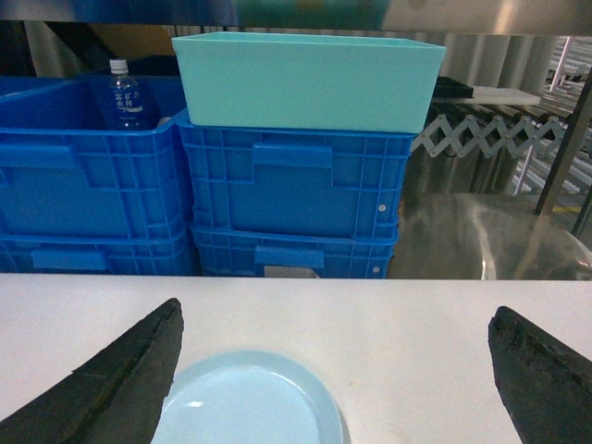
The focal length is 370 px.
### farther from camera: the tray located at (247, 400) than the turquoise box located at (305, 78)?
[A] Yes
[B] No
B

